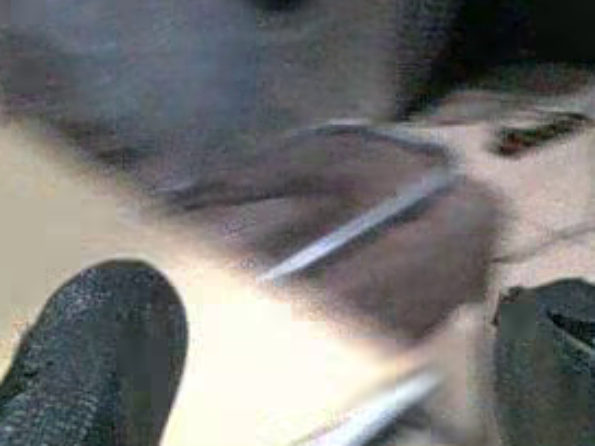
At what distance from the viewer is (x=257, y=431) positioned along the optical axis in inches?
11.98

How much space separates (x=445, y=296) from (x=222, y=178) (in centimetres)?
26.7

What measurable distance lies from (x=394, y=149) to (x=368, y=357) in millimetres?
685

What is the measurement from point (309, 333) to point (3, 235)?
0.194 metres

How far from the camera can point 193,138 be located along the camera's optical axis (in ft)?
2.891

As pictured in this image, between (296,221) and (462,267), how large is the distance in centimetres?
18.4

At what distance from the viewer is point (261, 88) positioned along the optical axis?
2.798 ft

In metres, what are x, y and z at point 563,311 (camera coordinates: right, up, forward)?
(0.026, -0.009, 0.089)

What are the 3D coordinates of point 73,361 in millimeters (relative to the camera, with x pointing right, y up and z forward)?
(-19, -12, 74)

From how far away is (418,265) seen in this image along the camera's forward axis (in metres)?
0.873

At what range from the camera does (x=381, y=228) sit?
0.871 meters

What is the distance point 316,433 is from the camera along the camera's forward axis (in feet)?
0.980

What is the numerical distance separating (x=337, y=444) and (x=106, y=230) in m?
0.196

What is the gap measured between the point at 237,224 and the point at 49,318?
2.644ft

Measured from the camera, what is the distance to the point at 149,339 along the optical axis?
3.40 inches

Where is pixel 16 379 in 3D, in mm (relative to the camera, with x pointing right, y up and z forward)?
(-23, -13, 73)

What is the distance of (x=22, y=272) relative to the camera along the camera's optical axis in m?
0.420

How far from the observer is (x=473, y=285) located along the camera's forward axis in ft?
3.142
